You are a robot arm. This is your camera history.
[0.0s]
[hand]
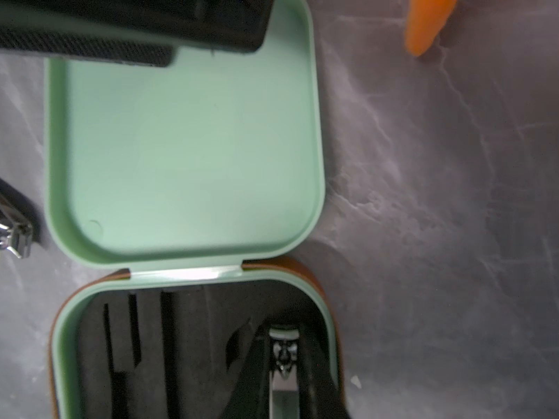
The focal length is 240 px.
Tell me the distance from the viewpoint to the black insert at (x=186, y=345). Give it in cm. Looks like 9.6 centimeters.
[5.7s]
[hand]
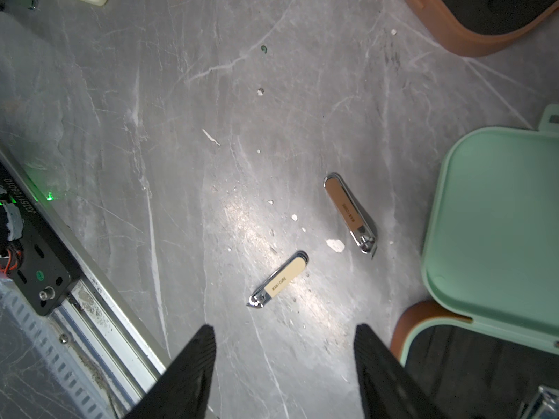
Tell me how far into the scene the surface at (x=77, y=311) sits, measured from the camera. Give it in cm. Roughly 24.5 centimeters.
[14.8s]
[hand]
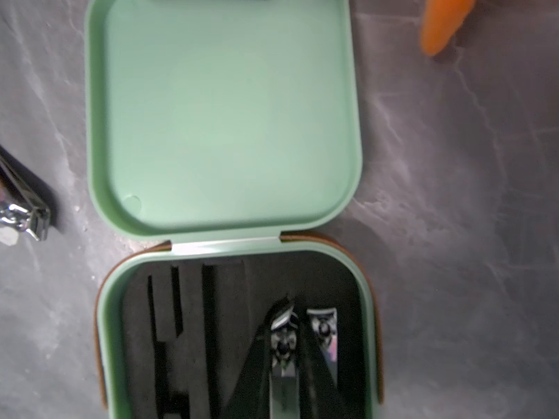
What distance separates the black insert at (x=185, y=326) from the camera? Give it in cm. Its depth is about 10.3 centimeters.
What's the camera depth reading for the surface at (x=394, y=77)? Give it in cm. Roughly 10.2 centimeters.
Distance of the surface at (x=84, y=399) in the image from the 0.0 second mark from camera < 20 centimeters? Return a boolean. true
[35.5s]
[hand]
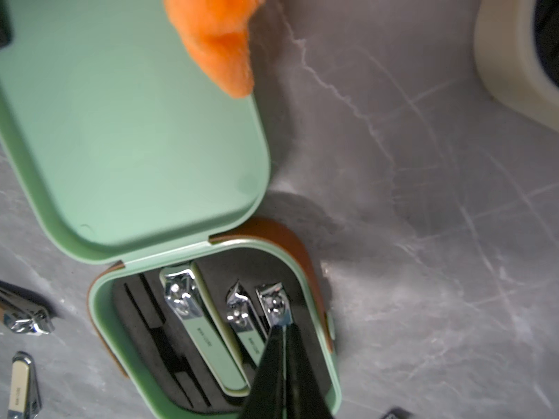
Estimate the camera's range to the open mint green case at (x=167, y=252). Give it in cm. 9.9 centimeters.
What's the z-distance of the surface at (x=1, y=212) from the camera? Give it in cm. The camera is 11.7 centimeters from the surface at (x=1, y=212).
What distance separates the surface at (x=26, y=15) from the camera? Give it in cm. Depth: 8.4 centimeters.
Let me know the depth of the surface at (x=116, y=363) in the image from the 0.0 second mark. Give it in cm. 9.3 centimeters, roughly.
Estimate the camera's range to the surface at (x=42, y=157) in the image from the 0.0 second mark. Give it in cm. Roughly 9.8 centimeters from the viewpoint.
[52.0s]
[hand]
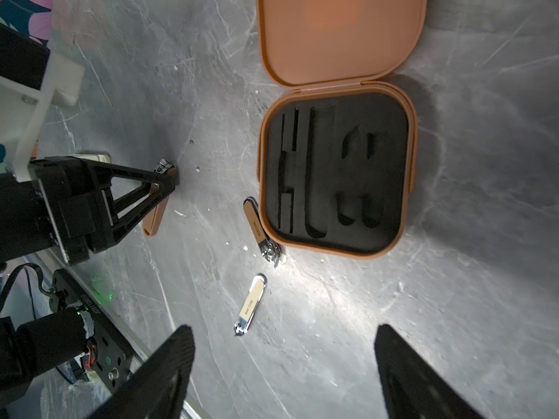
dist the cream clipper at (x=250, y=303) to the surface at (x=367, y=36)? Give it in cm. I'd say 20.6 centimeters.
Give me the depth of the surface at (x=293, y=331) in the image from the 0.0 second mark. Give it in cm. The camera is 9.0 centimeters from the surface at (x=293, y=331) in the image from the 0.0 second mark.
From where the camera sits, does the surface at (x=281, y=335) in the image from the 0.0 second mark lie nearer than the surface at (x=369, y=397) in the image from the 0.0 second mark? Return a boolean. true
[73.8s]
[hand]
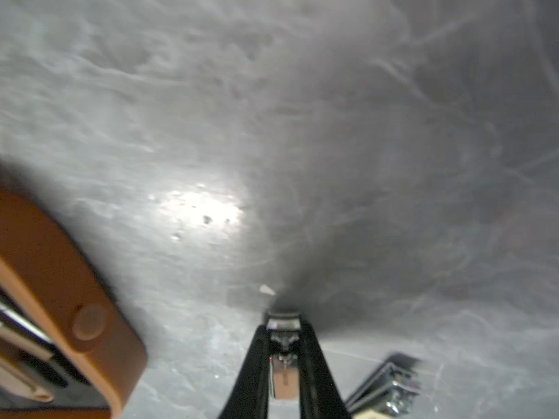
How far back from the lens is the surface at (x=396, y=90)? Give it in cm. Roughly 6.1 centimeters from the viewpoint.
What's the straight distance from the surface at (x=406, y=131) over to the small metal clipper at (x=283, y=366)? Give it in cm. Around 8.8 centimeters.
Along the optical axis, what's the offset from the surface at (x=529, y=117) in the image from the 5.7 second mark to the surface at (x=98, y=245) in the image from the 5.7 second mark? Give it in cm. It's 8.5 centimeters farther away.
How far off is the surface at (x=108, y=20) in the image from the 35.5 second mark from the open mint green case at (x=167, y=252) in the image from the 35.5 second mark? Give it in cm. Estimated: 8.5 centimeters.
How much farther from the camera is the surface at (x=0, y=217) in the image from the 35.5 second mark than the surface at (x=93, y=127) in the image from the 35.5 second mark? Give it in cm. About 2.5 centimeters further away.
